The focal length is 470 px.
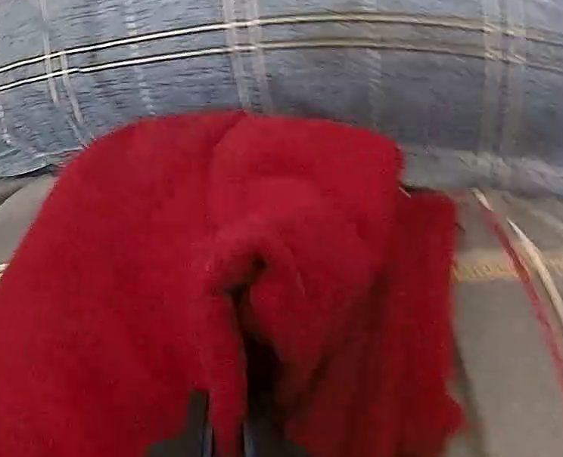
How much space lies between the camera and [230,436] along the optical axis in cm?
9.4

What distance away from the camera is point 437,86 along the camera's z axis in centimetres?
26.4

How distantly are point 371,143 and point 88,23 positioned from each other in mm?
221

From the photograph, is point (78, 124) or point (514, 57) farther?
point (78, 124)

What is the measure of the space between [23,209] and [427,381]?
0.325 meters

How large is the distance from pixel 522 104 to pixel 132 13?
25.9 cm

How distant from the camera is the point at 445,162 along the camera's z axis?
292 millimetres

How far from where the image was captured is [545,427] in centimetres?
15.2

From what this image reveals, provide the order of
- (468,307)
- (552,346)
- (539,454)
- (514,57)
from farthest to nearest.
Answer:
(514,57)
(468,307)
(552,346)
(539,454)

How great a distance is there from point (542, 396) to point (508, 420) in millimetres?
19

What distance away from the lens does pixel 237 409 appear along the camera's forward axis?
3.87 inches

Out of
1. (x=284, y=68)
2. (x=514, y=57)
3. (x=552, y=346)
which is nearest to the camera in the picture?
(x=552, y=346)

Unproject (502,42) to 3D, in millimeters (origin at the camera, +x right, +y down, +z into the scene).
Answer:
(131, -111, 237)

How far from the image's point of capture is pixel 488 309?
20.3 centimetres

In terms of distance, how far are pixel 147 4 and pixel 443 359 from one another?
0.276 meters

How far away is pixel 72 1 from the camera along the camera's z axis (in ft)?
0.944

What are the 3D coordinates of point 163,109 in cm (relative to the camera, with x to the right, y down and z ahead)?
(-8.1, -8.6, 31.6)

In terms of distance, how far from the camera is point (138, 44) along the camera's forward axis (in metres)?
0.293

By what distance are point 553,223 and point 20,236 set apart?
36.2 cm

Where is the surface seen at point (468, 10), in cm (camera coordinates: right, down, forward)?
(11.2, -12.8, 23.6)

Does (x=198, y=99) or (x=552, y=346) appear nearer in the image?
(x=552, y=346)

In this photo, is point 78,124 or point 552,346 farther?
point 78,124

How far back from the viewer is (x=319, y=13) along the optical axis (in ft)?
0.854
